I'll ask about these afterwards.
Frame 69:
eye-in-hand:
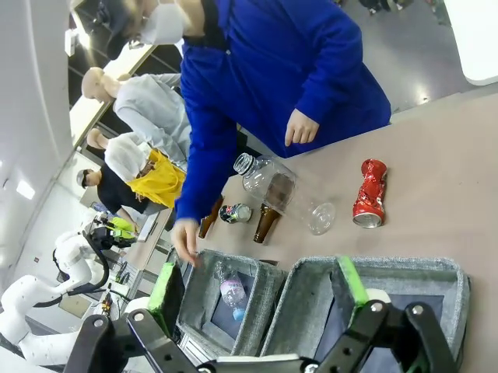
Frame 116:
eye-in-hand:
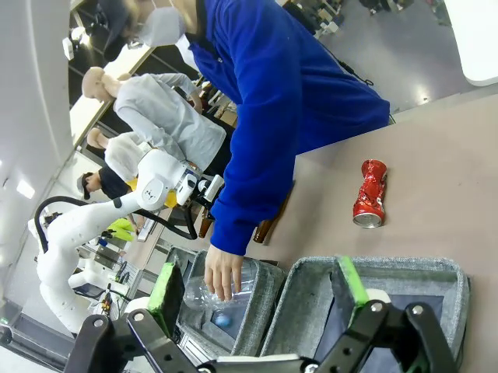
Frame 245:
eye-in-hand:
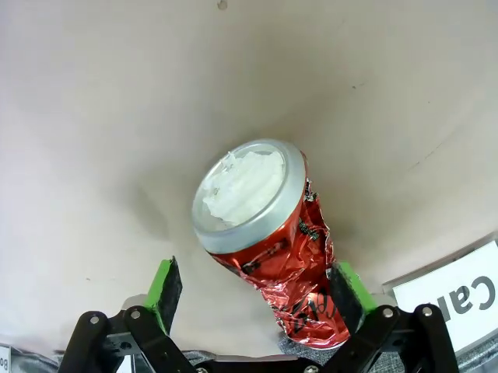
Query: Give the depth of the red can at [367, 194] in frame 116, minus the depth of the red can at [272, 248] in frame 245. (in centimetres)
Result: 35.5
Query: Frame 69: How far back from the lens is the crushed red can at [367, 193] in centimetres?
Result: 46.4
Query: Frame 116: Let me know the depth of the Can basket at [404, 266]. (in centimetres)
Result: 30.4
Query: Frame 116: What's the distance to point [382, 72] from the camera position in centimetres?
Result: 212.9
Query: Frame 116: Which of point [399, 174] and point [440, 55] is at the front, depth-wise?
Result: point [399, 174]
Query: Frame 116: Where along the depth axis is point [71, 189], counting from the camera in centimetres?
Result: 527.1
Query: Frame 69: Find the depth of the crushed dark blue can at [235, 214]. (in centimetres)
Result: 86.0
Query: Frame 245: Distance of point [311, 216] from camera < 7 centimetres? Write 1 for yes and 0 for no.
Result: 0
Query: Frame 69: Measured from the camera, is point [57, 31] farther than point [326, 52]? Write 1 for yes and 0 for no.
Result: 1
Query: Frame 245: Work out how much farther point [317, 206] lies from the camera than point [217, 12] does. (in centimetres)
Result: 3.5
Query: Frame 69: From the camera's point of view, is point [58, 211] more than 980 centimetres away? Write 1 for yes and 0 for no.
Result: 0
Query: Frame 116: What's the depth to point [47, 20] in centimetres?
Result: 200.6
